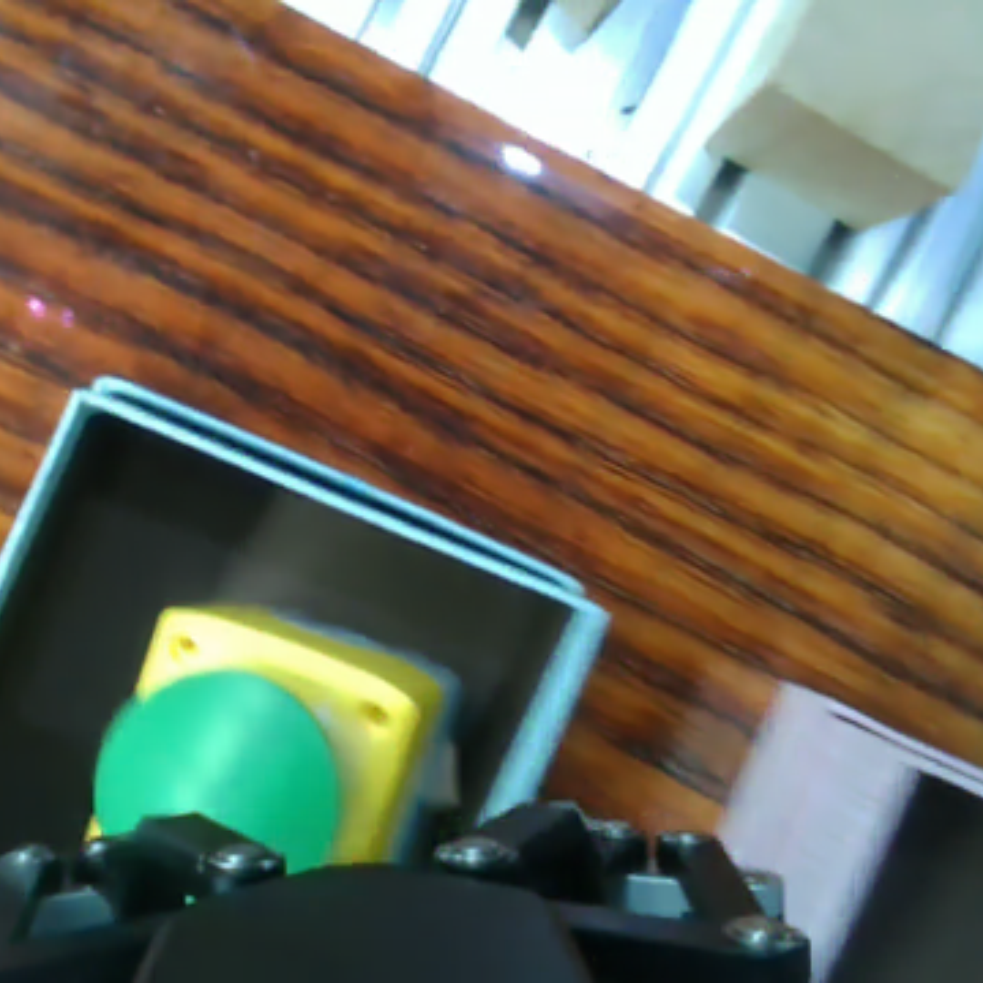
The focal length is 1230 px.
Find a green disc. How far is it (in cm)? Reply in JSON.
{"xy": [214, 746], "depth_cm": 27.4}
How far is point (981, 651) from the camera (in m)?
0.39
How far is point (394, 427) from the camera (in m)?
0.38
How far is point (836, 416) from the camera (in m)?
0.38
